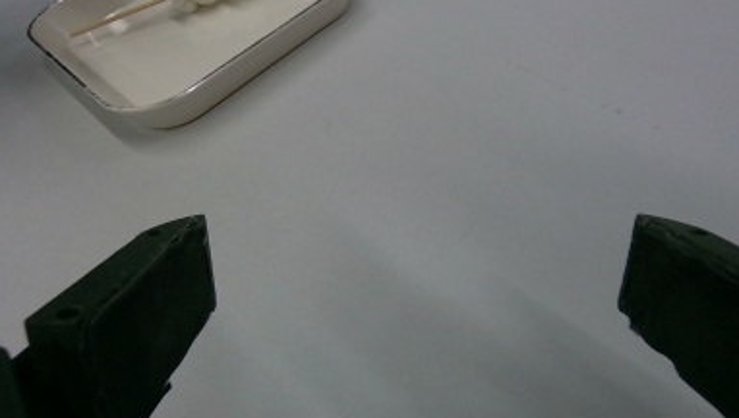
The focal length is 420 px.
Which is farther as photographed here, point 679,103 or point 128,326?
point 679,103

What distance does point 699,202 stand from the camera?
0.135 meters

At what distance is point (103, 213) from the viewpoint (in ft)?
0.562

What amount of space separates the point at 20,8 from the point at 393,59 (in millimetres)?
283

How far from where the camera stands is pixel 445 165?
16.0cm

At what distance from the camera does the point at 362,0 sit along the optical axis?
0.775 ft

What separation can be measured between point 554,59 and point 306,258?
0.460 feet

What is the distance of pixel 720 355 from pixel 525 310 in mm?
58

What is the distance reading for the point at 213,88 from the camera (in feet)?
0.622

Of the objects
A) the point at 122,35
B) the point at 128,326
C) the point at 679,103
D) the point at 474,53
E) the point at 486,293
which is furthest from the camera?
the point at 122,35

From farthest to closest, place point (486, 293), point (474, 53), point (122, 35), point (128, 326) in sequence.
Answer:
point (122, 35)
point (474, 53)
point (486, 293)
point (128, 326)

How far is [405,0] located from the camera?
0.230 metres

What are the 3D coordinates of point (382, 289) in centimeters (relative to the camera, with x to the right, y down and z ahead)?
(0.4, 2.5, 13.5)

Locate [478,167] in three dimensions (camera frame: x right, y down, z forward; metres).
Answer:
(0.041, -0.016, 0.157)

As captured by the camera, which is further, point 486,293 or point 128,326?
point 486,293

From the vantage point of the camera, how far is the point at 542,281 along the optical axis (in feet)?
0.420

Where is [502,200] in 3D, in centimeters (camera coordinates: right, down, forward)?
(4.7, -0.3, 14.7)

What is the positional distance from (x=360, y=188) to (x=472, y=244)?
0.047m

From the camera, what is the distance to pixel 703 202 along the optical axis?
13.5cm

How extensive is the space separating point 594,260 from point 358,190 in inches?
3.26

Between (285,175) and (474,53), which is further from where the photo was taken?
(474,53)

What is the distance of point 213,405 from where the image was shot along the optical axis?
4.79 inches

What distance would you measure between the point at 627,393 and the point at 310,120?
14.8cm
